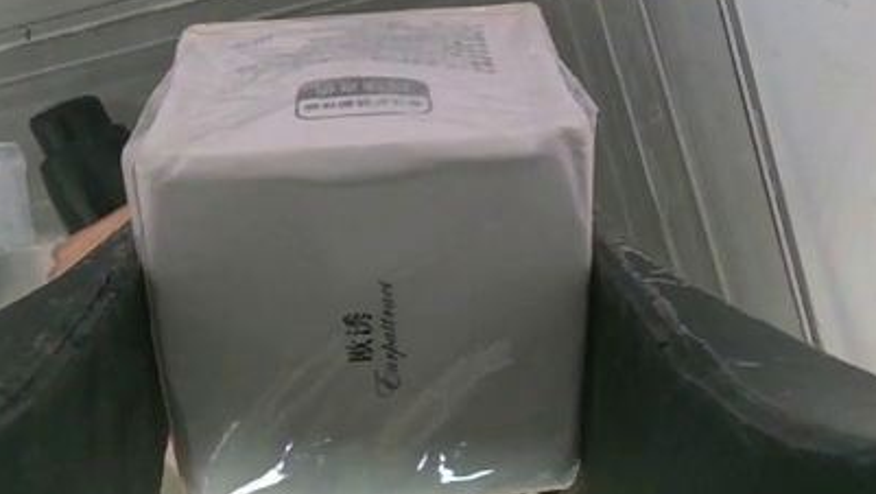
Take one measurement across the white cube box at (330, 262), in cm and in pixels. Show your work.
True size ~ 5.5 cm
Edges: (149, 277), (589, 241)
Size in the image = sqrt((589 - 149)**2 + (277 - 241)**2) = 441 px
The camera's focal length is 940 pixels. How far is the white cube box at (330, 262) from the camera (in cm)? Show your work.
Depth = focal length * true size / size in the image = 940 * 5.5 / 441 = 11.7 cm
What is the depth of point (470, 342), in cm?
12.1
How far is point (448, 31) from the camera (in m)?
0.140
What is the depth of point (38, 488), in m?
0.083
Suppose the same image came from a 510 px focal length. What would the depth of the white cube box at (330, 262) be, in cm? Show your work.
Depth = focal length * true size / size in the image = 510 * 5.5 / 441 = 6.4 cm
